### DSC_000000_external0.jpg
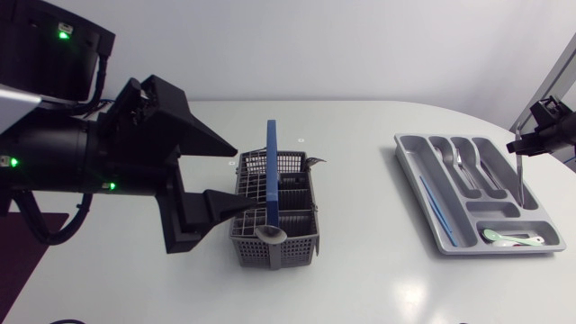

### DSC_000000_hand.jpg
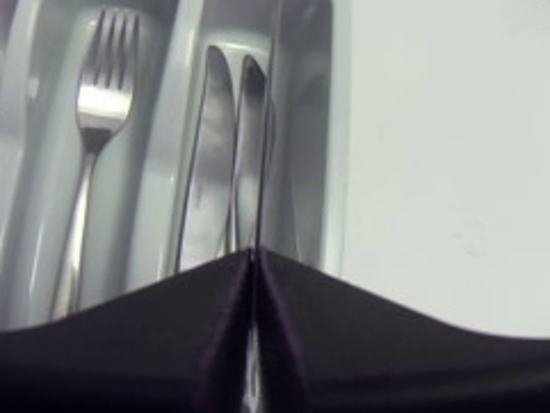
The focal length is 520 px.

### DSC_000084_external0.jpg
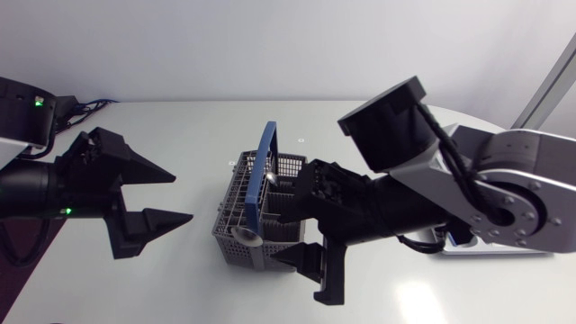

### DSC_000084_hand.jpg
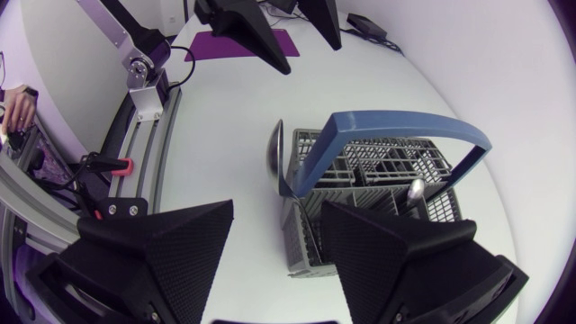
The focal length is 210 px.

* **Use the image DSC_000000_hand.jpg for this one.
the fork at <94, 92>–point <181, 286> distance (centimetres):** 17.0
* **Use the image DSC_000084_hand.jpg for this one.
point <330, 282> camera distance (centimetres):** 23.3
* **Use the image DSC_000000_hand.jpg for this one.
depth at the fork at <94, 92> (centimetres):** 22.0
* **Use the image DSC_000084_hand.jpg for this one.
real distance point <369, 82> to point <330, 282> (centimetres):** 53.4
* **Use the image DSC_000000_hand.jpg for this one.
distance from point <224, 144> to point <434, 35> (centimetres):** 15.4
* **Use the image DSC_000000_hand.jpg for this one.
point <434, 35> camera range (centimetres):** 29.5
